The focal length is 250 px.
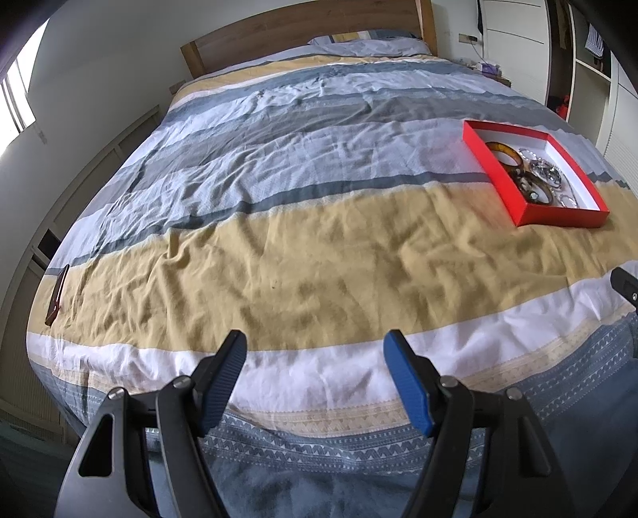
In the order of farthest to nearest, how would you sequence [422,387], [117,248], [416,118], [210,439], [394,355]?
[416,118]
[117,248]
[210,439]
[394,355]
[422,387]

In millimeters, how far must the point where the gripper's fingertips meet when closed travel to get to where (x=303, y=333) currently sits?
61

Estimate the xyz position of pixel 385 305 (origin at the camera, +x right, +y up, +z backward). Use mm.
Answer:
(55, -29, -185)

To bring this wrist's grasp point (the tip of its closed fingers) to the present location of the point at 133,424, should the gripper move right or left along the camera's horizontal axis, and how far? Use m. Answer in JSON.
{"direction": "left", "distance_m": 0.063}

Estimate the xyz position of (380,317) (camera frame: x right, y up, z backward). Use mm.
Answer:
(50, -38, -183)

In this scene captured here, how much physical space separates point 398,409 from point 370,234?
0.16 m

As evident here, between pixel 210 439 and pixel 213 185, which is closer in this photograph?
pixel 210 439

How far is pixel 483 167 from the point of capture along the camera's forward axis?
265 mm

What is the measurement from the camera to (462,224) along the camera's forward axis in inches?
8.60

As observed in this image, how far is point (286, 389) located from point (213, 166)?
1.330 feet

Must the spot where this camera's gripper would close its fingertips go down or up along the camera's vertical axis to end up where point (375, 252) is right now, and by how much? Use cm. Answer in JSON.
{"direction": "up", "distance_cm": 5.0}

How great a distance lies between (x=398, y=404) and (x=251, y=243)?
21.1 cm

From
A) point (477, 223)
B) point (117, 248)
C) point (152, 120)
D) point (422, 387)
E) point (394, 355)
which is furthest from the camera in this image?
point (152, 120)

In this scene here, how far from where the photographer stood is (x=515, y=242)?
192mm

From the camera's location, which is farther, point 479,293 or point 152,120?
point 152,120

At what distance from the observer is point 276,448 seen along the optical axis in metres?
0.14

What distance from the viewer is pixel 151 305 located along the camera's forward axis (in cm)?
24.0

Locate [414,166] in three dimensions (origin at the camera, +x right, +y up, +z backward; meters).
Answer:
(0.132, 0.137, -0.289)

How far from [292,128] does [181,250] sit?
1.055 feet

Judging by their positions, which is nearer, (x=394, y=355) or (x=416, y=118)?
(x=394, y=355)

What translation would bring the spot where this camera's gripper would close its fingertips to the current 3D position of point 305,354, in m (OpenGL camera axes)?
(-0.008, -0.031, -0.050)

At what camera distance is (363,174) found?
29.5cm

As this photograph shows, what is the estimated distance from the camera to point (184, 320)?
0.707 ft

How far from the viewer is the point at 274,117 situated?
0.50m

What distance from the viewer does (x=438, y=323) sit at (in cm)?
17.0

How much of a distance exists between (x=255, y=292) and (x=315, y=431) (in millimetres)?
129

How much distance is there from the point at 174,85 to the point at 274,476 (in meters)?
2.35
